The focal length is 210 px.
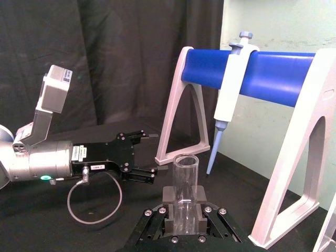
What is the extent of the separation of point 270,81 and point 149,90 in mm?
579

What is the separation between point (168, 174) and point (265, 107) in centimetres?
47.9

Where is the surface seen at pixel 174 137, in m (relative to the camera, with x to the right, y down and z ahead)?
(0.025, 0.036, 0.678)

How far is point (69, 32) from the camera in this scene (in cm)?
60.8

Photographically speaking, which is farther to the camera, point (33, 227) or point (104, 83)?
point (104, 83)

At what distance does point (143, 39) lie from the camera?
0.731 m

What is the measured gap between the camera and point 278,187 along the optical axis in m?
0.275

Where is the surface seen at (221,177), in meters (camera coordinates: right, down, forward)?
(0.125, 0.118, 0.480)

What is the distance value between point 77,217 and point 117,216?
69 millimetres

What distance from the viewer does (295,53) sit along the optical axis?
0.273m

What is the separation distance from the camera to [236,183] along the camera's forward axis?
45.8 cm

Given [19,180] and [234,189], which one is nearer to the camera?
[19,180]

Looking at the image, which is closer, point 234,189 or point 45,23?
point 234,189

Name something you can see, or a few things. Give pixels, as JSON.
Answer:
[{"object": "test tube", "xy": [185, 179]}]

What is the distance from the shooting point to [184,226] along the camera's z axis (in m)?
0.140

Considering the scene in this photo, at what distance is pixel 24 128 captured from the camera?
27.8 centimetres

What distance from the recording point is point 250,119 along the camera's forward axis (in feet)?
2.674

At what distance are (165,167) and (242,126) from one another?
600 mm
